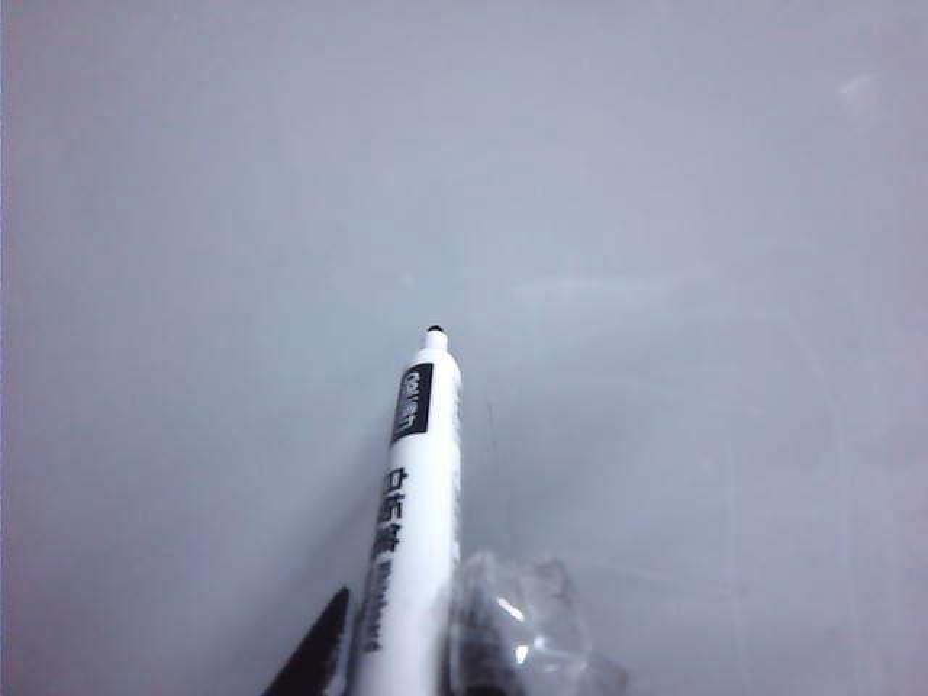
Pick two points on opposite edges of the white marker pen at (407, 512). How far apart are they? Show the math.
Real span ≈ 1.3 cm
Edge pixels: (380, 509), (457, 518)
Apparent span = √((457 - 380)² + (518 - 509)²) = 78 px
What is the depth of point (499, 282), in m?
0.19
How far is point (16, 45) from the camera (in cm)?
23.5
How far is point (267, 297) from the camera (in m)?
0.21
